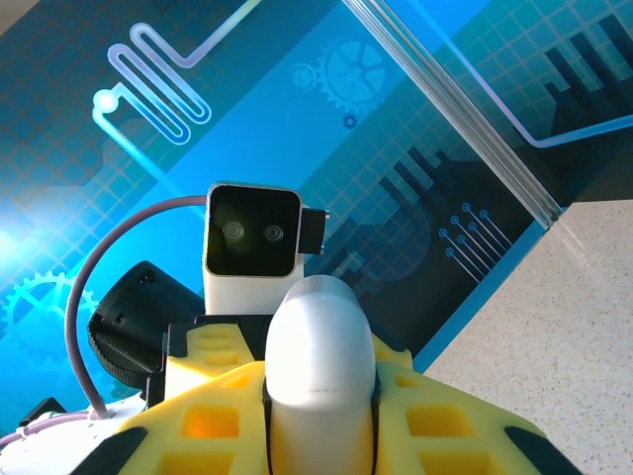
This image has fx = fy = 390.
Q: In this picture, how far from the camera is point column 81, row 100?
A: Roughly 680 millimeters.
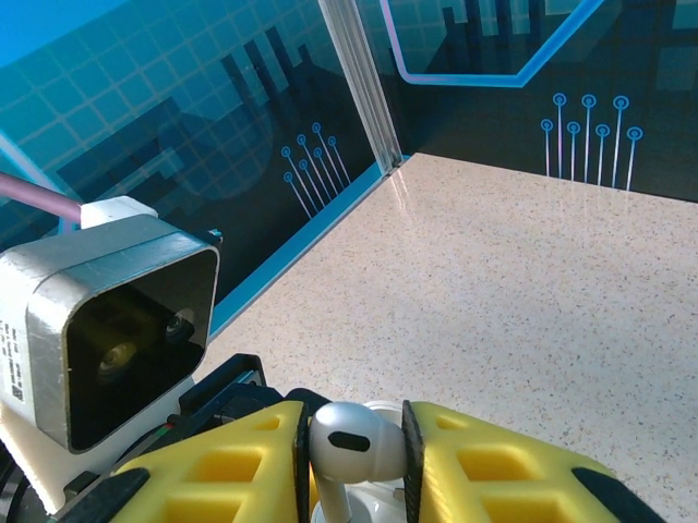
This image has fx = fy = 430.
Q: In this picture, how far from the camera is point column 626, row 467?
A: Roughly 357 millimeters.
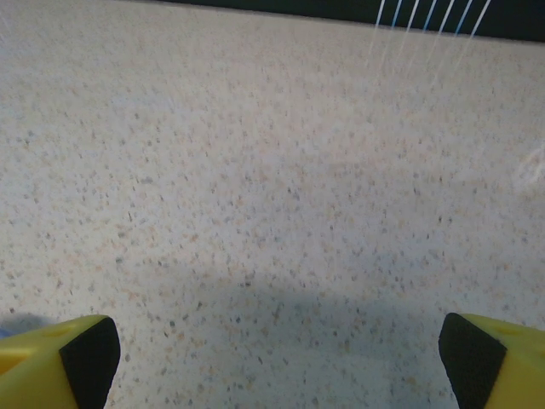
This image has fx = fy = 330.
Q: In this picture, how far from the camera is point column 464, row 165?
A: Roughly 247 millimeters.
